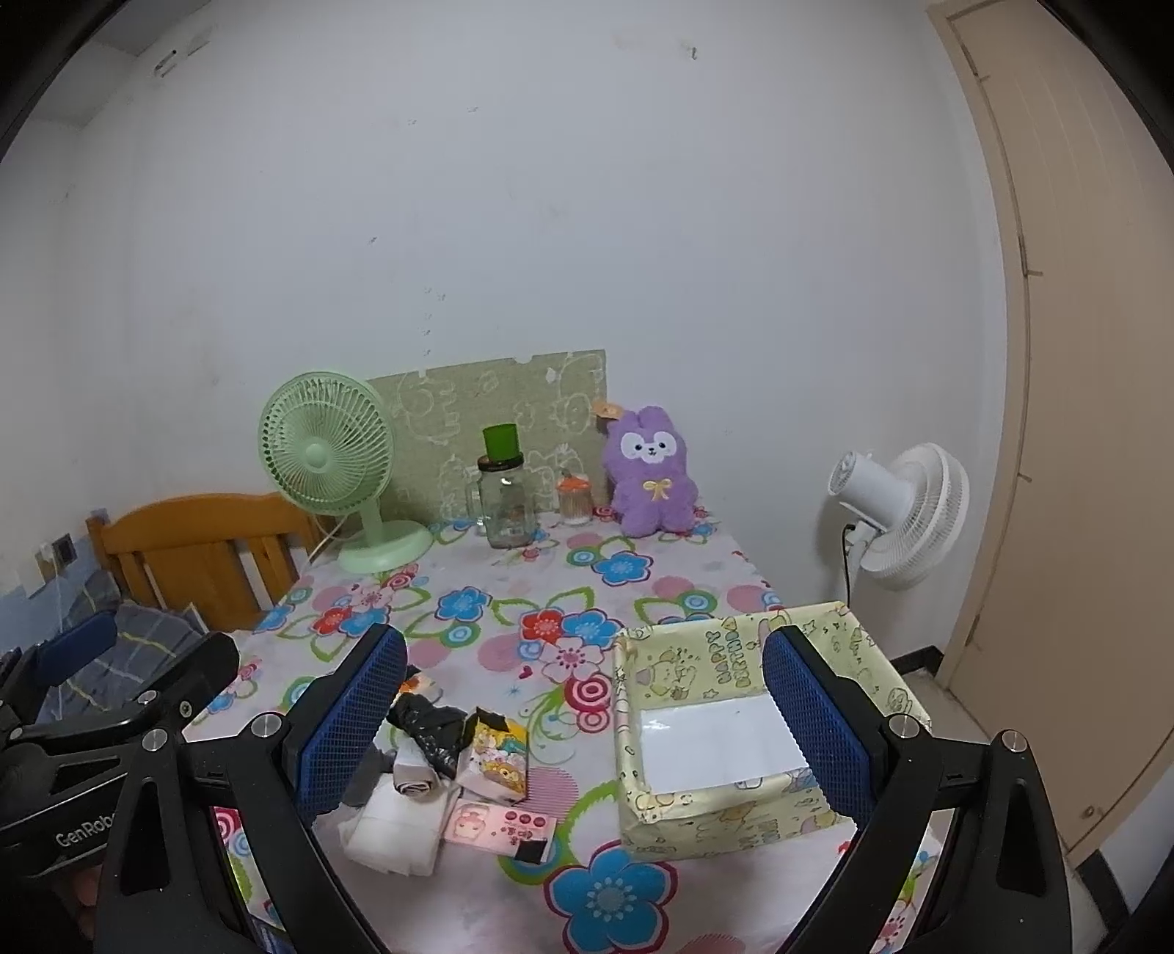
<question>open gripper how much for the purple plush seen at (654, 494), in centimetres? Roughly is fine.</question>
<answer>I'd say 12 cm.</answer>
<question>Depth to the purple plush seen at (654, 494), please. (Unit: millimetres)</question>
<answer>Maybe 693 mm.</answer>
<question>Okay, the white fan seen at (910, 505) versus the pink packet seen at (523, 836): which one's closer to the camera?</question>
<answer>Looks like the pink packet.</answer>
